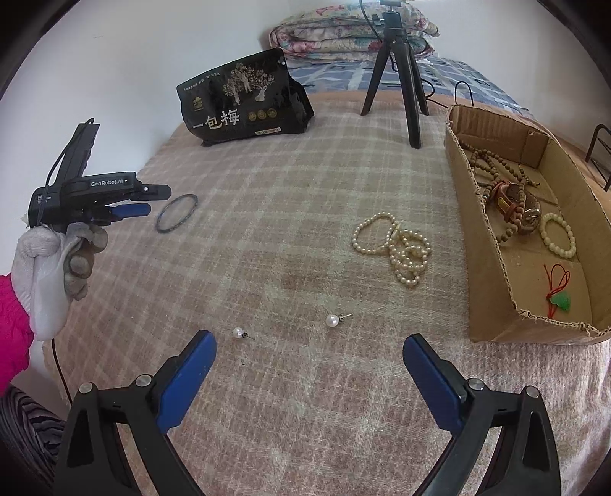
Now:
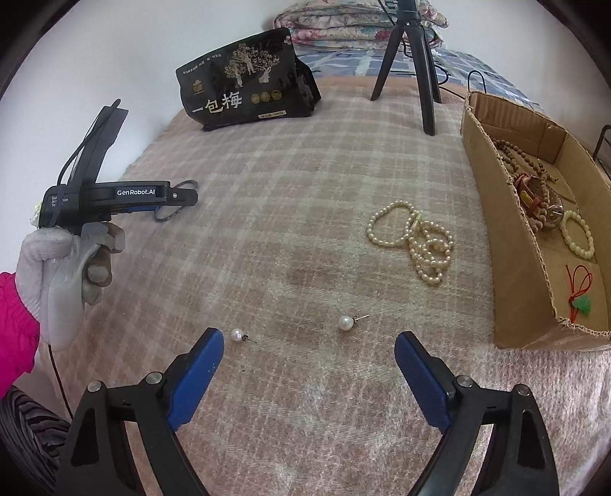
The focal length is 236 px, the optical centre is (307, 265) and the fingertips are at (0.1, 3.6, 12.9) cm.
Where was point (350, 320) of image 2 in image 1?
[335, 318]
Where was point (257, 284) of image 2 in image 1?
[255, 289]
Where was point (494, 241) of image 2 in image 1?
[468, 246]
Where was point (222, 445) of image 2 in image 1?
[224, 433]
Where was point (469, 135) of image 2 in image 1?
[449, 147]
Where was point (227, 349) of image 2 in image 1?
[227, 346]
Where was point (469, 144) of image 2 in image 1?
[449, 156]
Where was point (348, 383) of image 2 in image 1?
[335, 373]
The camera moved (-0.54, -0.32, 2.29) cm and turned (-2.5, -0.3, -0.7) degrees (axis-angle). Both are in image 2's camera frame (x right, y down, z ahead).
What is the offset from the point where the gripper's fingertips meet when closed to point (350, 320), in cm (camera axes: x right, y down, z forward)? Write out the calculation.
Same point in image 1: (335, 318)
Lens distortion: small
With the camera's turn undone = (335, 318) rotated by (2.5, 0.3, 0.7) degrees = (335, 308)
Shift in x = 335 - 350 = -15 px
Pixels from centre = 335 - 307 = 28 px
Depth = (focal length * move right - pixels from centre * move ahead) / shift = (236 * (-0.54) - 28 * 2.29) / (-15) = (-127.44 - 64.12) / (-15) = -191.56 / (-15) = 12.8 cm
Right of the camera: about 2.4 cm
Down from the camera: about 3.1 cm
Offset = (right, down, depth) - fingertips = (2.4, 3.1, 12.8) - (0.1, 3.6, 12.9) = (2.3, -0.5, -0.1) cm
Is that point where the fingertips would close? maybe
